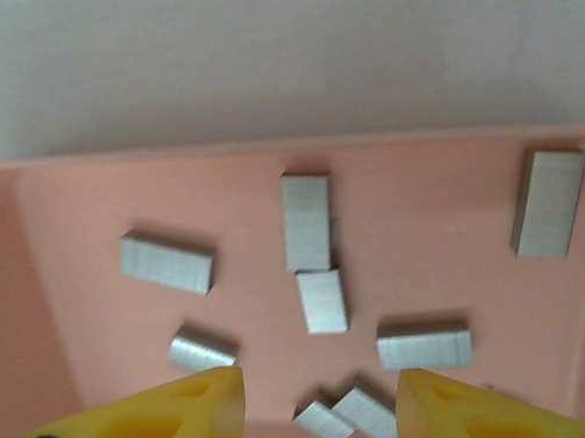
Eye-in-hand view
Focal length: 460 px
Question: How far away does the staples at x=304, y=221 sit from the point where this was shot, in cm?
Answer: Roughly 12.6 centimetres from the viewpoint.

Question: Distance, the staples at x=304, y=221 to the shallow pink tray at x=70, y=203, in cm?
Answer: My estimate is 7.2 centimetres.

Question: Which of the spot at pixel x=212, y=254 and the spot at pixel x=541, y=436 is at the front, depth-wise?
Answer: Looks like the spot at pixel x=541, y=436.

